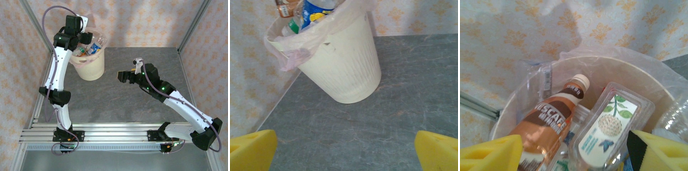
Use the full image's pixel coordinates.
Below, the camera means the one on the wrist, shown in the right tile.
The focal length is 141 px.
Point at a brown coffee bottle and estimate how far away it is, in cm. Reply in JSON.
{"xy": [549, 123], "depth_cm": 15.5}
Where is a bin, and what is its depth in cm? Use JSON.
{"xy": [627, 77], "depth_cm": 22.9}
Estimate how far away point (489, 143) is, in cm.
7.6
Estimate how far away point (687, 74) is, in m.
0.48
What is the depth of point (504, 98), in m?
0.55
